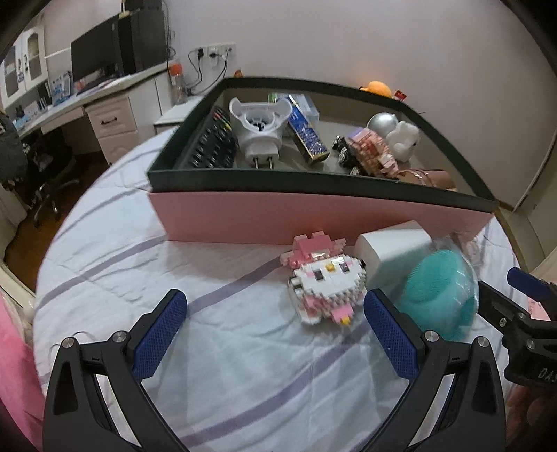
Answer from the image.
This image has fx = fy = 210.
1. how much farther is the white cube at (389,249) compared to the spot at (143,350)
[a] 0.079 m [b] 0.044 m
[b] 0.044 m
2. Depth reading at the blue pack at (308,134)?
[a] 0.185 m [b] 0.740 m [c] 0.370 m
[a] 0.185 m
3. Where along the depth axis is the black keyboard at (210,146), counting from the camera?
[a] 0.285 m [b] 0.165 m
[b] 0.165 m
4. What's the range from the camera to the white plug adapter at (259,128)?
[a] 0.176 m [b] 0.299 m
[a] 0.176 m
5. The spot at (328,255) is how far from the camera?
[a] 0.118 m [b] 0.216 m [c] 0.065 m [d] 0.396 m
[a] 0.118 m
